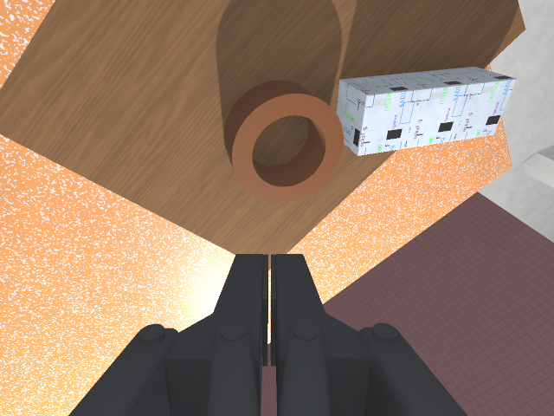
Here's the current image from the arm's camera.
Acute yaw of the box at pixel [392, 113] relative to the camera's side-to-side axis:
1°
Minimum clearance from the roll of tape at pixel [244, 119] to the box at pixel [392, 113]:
0.5 inches
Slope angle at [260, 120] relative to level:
0°
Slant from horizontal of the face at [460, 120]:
0°
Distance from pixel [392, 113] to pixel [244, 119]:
5.7 inches
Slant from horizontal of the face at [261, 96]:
90°
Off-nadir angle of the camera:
39°
